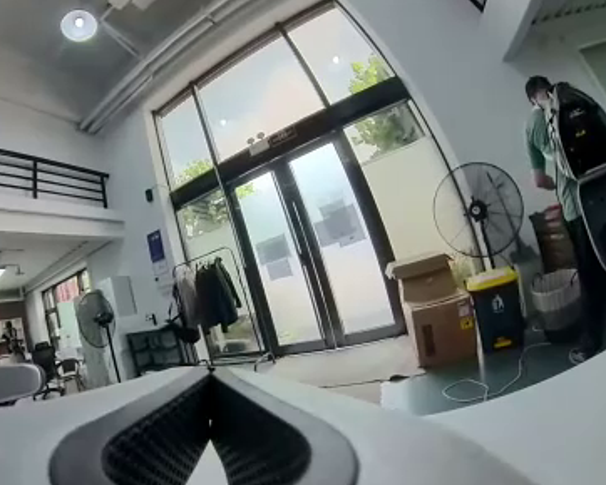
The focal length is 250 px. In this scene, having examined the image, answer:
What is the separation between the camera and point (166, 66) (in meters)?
3.200

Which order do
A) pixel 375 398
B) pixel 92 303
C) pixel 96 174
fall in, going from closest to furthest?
pixel 375 398 → pixel 92 303 → pixel 96 174

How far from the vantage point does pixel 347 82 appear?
9.964 ft

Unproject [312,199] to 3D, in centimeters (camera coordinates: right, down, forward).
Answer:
(11.9, -51.0, 312.3)

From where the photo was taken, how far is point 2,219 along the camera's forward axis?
1623mm

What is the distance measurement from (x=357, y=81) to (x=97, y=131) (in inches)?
182.74

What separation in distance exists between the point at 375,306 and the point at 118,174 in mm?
4514

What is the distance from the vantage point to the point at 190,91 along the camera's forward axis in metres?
3.612

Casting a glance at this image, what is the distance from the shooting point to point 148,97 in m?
3.458

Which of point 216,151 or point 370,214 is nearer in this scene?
point 370,214

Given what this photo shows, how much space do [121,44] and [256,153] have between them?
119.06 inches

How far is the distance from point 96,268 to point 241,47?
471.4cm

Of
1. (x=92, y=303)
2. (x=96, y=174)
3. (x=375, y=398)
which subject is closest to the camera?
(x=375, y=398)

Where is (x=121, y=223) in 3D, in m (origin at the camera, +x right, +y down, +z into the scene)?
(-3.001, -0.343, 3.513)

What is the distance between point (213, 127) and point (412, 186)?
9.241 feet

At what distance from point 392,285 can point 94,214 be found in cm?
422.7

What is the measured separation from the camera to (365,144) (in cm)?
299.1

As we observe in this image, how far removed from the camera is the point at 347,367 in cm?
239.0

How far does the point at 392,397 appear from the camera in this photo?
1.698 m

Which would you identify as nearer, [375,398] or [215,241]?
[375,398]

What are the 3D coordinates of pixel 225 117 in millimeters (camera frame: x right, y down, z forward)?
(-1061, -1881, 3447)

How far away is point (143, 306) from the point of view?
330.5 cm
